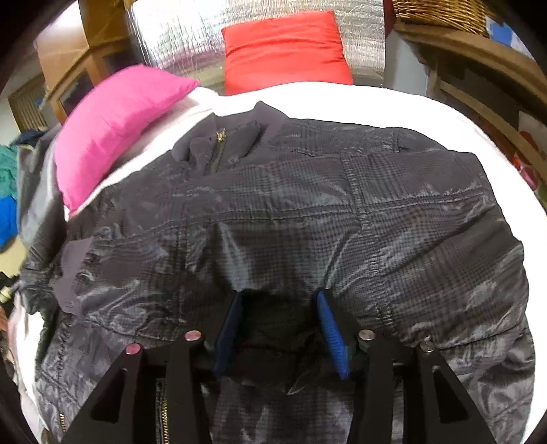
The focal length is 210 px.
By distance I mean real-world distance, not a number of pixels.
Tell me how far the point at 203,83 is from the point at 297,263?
3.031ft

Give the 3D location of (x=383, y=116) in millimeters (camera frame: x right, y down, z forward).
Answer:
(174, -202, 268)

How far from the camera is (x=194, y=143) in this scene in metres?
0.240

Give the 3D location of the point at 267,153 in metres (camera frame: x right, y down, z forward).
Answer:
(-0.010, -0.086, 0.196)

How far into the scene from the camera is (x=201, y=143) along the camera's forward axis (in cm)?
23.3

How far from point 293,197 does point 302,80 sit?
51.4 centimetres

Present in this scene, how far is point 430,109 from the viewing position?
0.302 m

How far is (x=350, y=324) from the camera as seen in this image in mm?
81

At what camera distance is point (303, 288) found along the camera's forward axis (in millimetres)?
119

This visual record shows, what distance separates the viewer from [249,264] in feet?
0.424

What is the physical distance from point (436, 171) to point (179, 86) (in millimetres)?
423

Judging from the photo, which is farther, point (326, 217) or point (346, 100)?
point (346, 100)

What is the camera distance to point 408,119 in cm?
26.0

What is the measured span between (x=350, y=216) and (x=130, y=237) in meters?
0.199

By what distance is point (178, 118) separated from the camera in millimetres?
361

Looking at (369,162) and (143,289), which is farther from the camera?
(369,162)

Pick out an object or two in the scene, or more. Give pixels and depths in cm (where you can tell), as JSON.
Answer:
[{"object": "silver foil panel", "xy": [184, 37]}, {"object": "dark quilted jacket", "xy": [307, 218], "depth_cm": 14.2}, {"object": "magenta pillow", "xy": [116, 126], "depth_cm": 25.7}, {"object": "red pillow", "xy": [287, 51]}]

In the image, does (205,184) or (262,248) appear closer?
(262,248)
